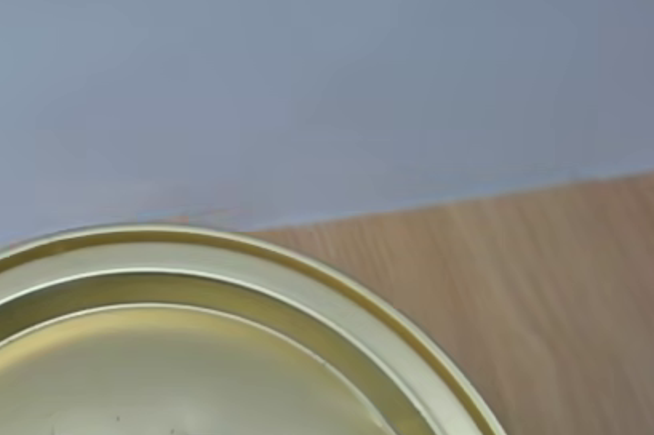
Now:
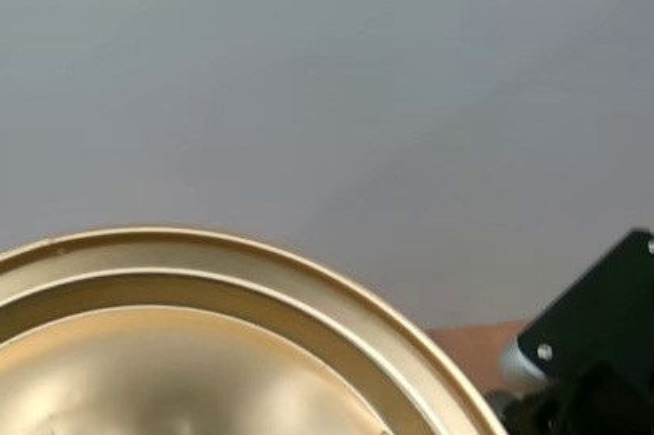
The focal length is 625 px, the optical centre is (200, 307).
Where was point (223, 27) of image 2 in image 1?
out of view
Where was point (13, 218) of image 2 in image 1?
out of view
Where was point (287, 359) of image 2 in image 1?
moved
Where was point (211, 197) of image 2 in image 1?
out of view
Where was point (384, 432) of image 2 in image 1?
moved
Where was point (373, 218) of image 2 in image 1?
out of view
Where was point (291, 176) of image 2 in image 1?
out of view
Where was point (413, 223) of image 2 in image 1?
out of view
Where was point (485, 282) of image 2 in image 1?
out of view
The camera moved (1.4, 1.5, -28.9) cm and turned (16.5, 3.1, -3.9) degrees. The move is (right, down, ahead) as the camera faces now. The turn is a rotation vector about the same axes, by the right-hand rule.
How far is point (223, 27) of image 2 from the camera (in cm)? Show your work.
In image 1: out of view, so can't triangulate
Estimated depth ≈ 38.7 cm
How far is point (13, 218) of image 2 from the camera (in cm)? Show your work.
In image 1: out of view, so can't triangulate
Estimated depth ≈ 48.1 cm
